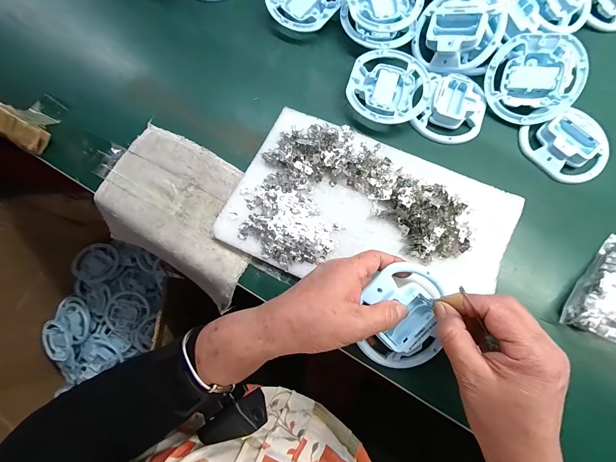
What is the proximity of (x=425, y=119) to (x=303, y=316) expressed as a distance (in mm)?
289

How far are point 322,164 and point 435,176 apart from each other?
134mm

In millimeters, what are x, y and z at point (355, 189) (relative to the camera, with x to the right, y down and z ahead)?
(54, -48, 330)

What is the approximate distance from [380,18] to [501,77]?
0.173m

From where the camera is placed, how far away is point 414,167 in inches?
13.31

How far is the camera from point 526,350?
20.1 cm

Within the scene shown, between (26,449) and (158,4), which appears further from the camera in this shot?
(158,4)

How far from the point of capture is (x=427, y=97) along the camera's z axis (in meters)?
0.355

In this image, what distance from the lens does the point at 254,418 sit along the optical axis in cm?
25.1

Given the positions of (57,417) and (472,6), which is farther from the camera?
(472,6)

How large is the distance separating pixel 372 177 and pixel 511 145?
0.631 feet

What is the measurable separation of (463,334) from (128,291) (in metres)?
0.787

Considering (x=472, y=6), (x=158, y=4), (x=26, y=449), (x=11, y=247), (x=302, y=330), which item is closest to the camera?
(x=302, y=330)

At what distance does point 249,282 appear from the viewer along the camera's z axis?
31.7 centimetres

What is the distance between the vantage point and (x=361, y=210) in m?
0.329

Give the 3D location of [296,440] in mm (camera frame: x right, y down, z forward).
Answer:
(-14, 247, 338)

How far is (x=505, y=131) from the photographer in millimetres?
371

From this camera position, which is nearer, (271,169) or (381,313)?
(381,313)

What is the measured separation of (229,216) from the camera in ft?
1.039

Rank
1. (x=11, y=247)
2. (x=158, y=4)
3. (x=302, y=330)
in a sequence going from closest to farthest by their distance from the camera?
(x=302, y=330) < (x=158, y=4) < (x=11, y=247)

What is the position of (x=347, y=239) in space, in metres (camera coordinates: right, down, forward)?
(0.045, 0.009, 0.320)

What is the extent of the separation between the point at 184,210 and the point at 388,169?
0.794 feet

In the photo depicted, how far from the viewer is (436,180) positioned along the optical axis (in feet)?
1.097
